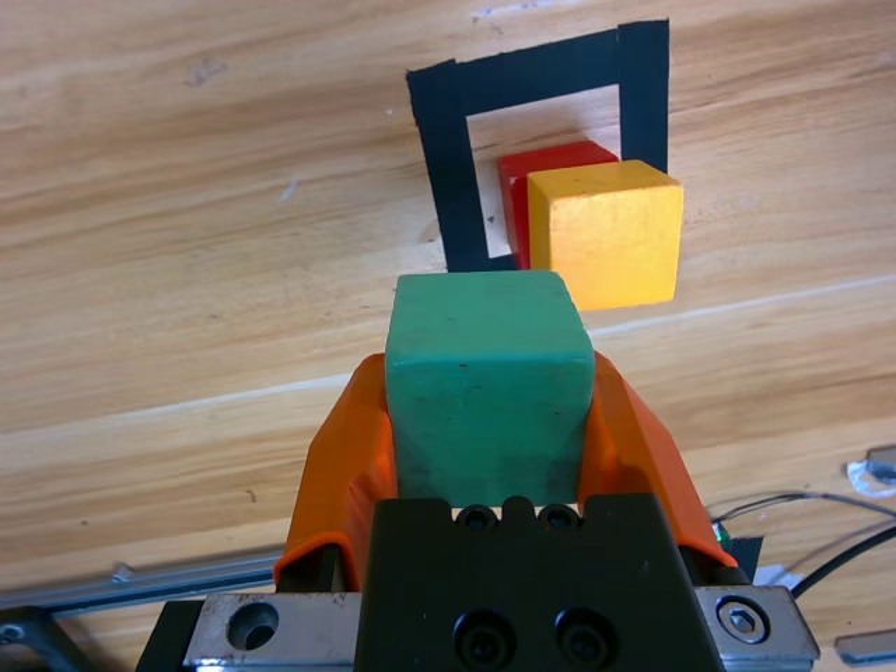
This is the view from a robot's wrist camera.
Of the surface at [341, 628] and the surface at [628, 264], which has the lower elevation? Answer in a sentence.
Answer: Of the surface at [341, 628] and the surface at [628, 264], the surface at [628, 264] is lower.
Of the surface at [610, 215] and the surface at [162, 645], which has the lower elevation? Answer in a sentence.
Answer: Of the surface at [610, 215] and the surface at [162, 645], the surface at [610, 215] is lower.
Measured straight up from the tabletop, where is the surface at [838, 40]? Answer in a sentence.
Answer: Relative to the tabletop, the height of the surface at [838, 40] is 0.0 cm.
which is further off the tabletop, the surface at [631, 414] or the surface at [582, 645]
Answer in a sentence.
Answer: Of the surface at [631, 414] and the surface at [582, 645], the surface at [582, 645] is higher.
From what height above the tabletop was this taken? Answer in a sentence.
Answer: The camera is 23.9 cm above the tabletop.
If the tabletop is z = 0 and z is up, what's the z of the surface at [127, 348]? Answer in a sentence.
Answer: The surface at [127, 348] is 0.0 cm above the tabletop.
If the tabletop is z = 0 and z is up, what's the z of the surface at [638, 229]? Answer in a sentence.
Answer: The surface at [638, 229] is 8.0 cm above the tabletop.
